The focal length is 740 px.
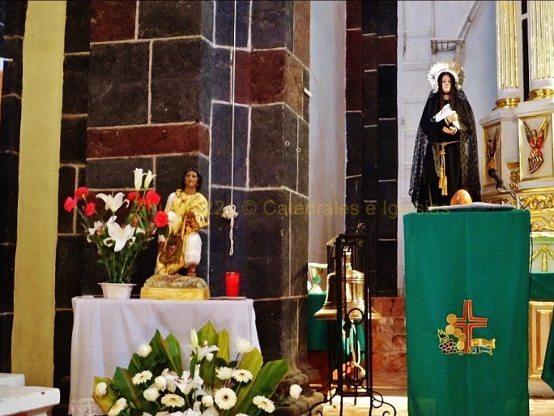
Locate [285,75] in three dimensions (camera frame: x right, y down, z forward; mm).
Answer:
(54, -830, 4661)

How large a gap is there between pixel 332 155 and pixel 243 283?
247 centimetres

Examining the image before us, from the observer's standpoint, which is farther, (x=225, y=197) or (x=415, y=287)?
(x=225, y=197)

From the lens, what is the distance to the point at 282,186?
4.55 meters

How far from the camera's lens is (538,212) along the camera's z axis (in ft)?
20.3

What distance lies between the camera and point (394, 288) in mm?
7090

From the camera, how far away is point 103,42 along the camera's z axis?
4.51m

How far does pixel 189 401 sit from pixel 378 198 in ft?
13.9

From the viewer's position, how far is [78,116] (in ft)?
15.3

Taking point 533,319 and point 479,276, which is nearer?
point 479,276

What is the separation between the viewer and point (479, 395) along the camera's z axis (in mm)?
3578

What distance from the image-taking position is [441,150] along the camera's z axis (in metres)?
6.49

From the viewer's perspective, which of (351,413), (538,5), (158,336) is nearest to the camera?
(158,336)

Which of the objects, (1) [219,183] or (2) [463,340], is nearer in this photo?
(2) [463,340]

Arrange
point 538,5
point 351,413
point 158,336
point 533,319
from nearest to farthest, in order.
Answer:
point 158,336
point 351,413
point 533,319
point 538,5

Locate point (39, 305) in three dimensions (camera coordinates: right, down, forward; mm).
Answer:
(-1462, 598, 4587)

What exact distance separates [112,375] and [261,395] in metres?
0.80

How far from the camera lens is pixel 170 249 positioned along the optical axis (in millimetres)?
3947

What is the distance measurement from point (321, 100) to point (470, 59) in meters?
1.88

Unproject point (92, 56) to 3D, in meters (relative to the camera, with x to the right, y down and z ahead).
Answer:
(-1.12, -0.92, 4.52)

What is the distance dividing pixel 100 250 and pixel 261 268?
1048 mm

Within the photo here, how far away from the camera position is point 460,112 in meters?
6.53

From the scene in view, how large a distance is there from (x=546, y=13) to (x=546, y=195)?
1643 mm
